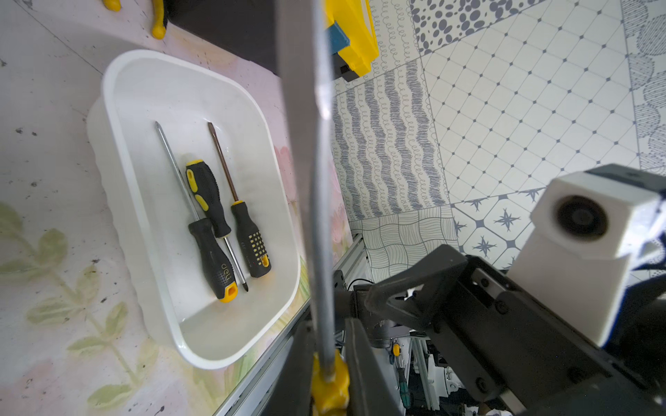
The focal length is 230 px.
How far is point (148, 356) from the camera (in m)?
0.201
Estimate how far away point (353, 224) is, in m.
0.755
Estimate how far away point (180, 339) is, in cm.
16.3
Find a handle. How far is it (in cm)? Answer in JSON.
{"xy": [202, 182], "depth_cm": 24.7}
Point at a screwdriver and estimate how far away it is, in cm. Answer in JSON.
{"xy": [248, 234], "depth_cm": 29.3}
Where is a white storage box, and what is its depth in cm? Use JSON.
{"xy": [153, 87], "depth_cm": 21.7}
